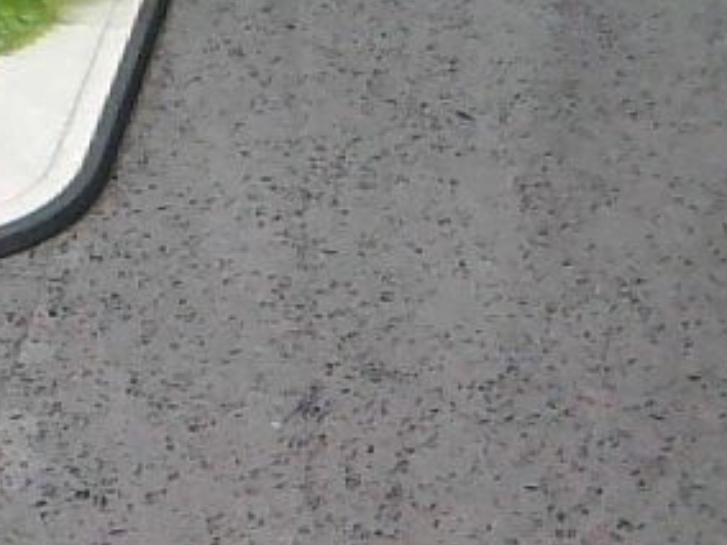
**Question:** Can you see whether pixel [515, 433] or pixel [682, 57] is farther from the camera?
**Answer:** pixel [682, 57]

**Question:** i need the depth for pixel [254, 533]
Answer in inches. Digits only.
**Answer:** 12.1

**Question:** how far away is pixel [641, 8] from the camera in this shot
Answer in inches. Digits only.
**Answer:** 18.2

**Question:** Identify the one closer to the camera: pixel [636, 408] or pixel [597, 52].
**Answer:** pixel [636, 408]

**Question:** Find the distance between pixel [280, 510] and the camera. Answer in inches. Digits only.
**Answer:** 12.3

